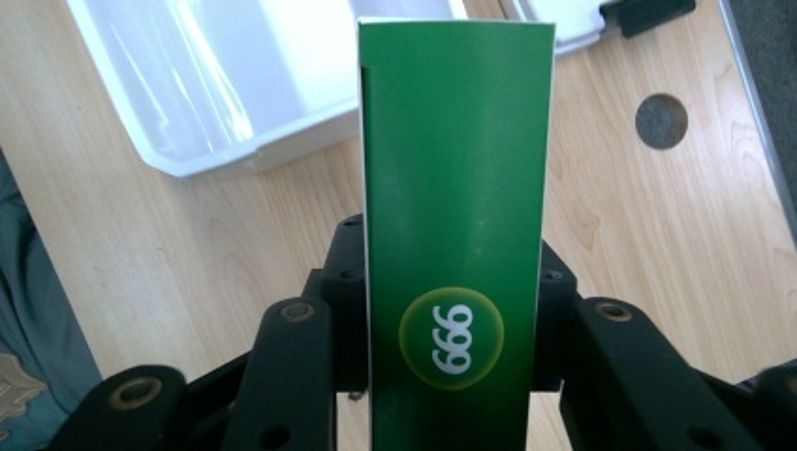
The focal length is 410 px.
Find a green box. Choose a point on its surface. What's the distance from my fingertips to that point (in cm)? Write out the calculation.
Where the fingertips would meet: at (429, 249), depth ≈ 11.2 cm
Green box: at (455, 79), depth ≈ 6.2 cm
Forward = object depth − fingertip depth = 6.2 − 11.2 = -5.0 cm
Right of the fingertips ≈ 0.0 cm
Down from the fingertips ≈ -2.9 cm
Straight-line distance = √(forward² + right² + down²) = √((-5.0)² + 0.0² + (-2.9)²) = 5.8 cm
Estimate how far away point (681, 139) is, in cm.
35.8
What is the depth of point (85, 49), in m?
0.310
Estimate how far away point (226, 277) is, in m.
0.327
